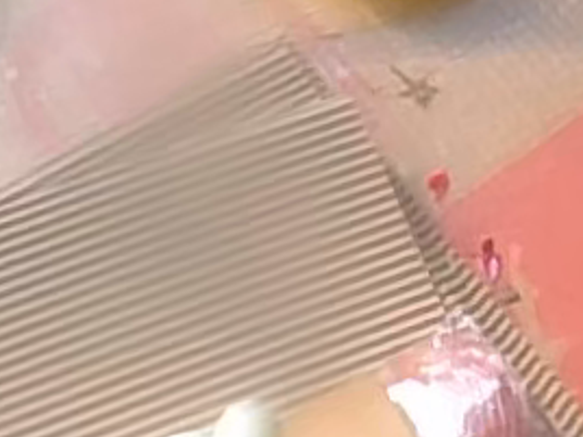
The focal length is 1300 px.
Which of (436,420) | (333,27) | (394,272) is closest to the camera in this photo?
(436,420)

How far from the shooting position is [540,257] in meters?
0.640

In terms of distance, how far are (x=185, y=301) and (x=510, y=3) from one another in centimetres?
23.3

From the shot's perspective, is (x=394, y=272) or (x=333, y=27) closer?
(x=394, y=272)

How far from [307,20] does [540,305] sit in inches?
7.70

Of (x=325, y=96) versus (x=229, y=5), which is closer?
(x=325, y=96)

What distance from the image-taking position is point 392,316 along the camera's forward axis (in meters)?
0.598

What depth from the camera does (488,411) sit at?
474mm

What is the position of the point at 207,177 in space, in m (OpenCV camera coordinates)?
(-0.040, -0.020, 0.626)

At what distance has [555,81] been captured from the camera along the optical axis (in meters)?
0.659

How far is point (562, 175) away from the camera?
64.7 cm

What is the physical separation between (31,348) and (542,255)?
0.827ft

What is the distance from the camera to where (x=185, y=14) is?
70.4 centimetres

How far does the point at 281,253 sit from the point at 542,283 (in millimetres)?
131

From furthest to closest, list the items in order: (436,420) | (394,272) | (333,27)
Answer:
(333,27) > (394,272) > (436,420)

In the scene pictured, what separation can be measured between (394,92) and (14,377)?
23.5 cm

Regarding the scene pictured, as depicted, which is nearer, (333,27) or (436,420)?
(436,420)

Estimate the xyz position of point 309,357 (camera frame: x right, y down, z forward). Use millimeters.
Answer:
(9, 65, 608)

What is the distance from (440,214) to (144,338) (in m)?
0.158

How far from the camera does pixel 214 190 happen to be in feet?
2.051

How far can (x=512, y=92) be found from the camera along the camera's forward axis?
0.661m

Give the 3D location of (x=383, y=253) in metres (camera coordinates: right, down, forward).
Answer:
(0.043, 0.016, 0.602)

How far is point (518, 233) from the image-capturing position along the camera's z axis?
643mm
